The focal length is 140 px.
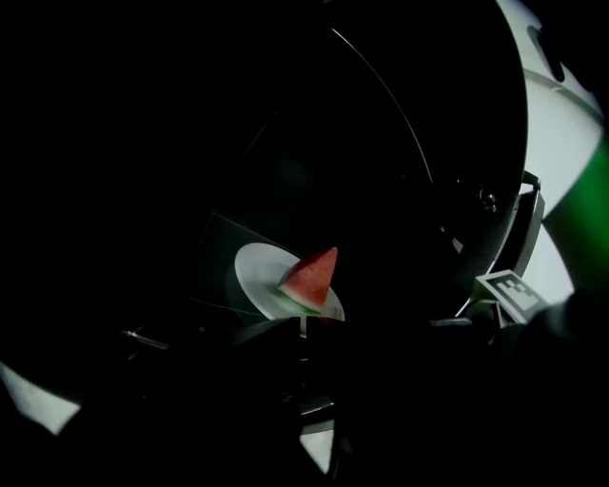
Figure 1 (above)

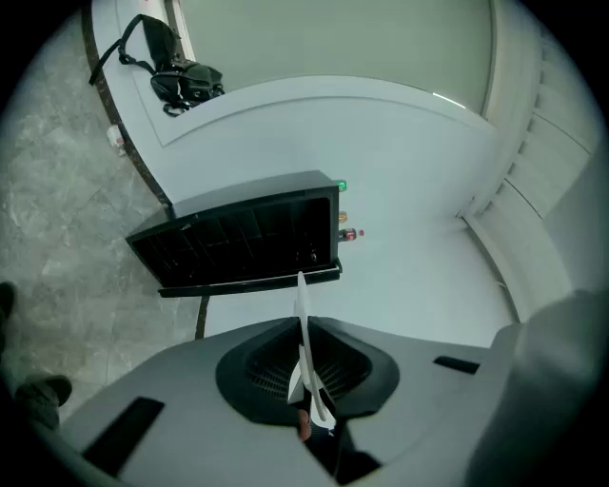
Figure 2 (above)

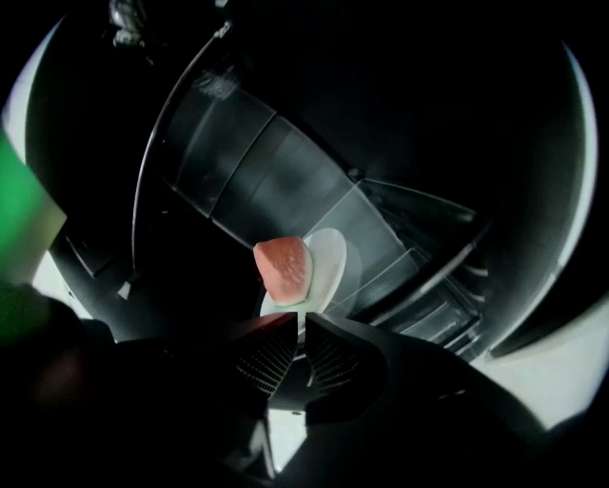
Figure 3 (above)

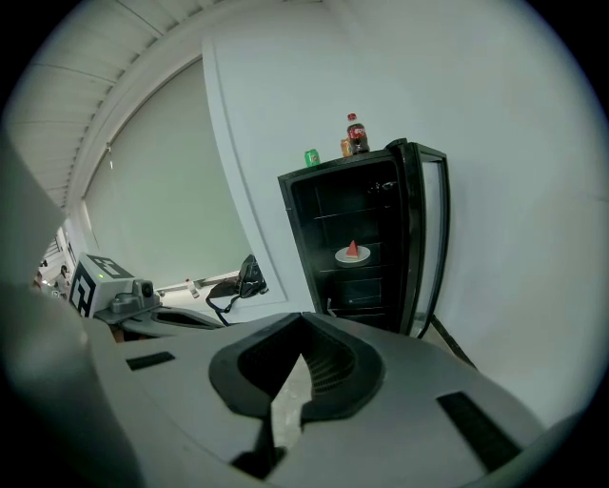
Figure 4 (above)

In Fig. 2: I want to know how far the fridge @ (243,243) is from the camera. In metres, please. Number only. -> 0.843
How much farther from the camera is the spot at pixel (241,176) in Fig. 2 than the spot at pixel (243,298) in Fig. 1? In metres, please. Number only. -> 0.312
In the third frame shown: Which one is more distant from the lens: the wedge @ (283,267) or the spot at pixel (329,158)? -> spot at pixel (329,158)
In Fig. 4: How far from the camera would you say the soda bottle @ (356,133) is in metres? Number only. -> 0.376
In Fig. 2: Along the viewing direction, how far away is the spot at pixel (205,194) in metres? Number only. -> 0.650
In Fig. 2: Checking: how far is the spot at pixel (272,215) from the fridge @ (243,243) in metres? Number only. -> 0.256
